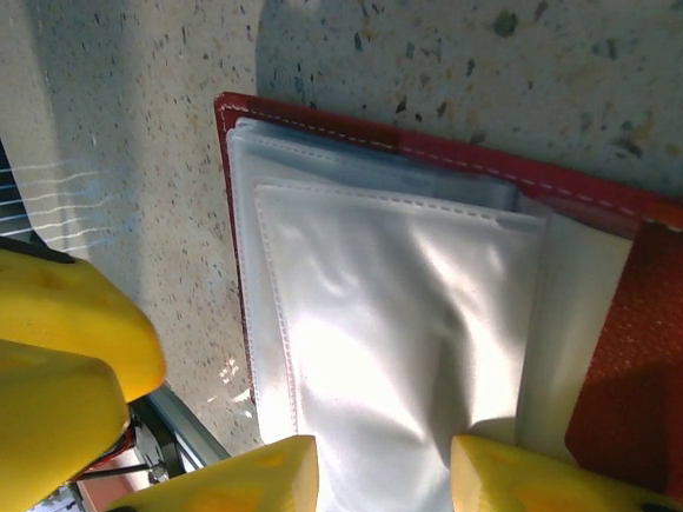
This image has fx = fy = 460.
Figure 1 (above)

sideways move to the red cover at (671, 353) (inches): right by 1.4
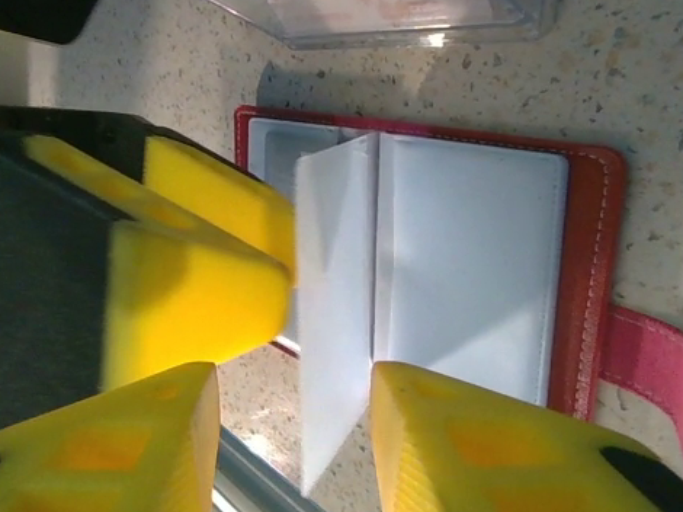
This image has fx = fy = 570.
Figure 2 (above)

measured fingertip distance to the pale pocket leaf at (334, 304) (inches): 3.1
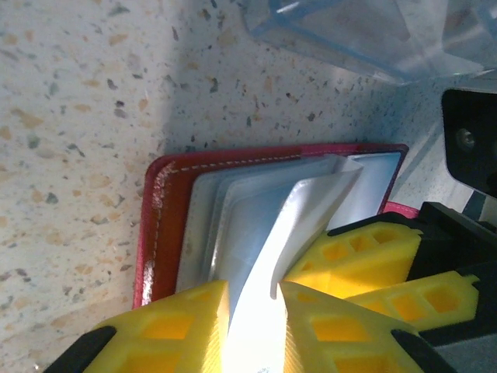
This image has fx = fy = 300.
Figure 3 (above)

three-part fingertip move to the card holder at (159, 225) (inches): left by 0.9; up by 1.2; back by 0.2
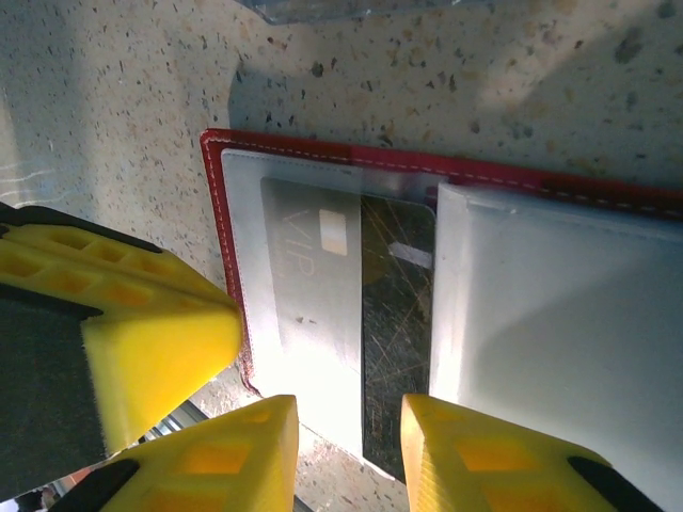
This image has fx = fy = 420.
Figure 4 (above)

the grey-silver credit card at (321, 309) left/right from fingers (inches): left by 0.3
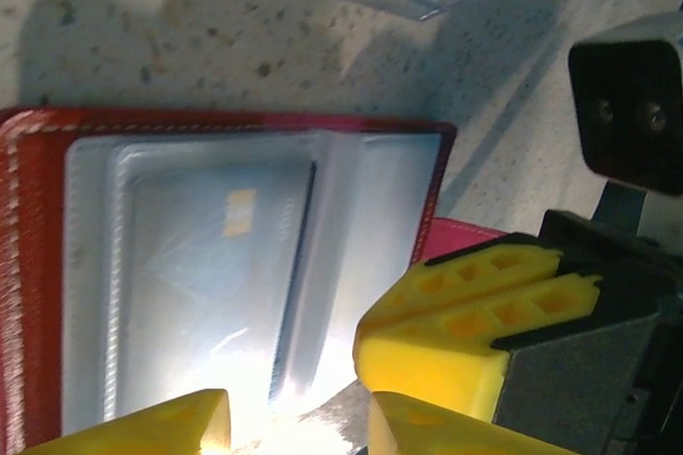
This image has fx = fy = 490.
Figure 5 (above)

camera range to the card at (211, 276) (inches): 4.3
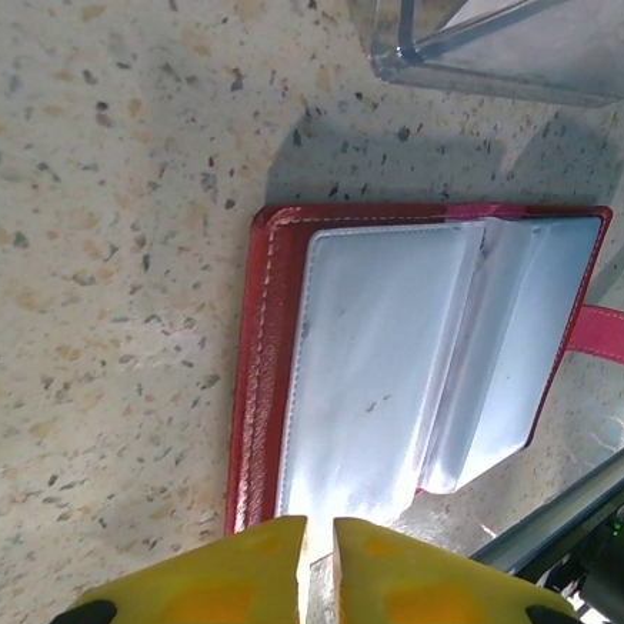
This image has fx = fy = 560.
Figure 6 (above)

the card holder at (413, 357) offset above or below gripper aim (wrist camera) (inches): up by 0.1
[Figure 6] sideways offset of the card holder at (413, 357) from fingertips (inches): right by 1.0
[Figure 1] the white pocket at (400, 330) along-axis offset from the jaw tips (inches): 0.3
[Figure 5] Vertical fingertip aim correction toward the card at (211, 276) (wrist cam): up
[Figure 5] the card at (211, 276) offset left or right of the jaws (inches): left by 0.8
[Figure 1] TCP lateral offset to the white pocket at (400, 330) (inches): right by 0.1
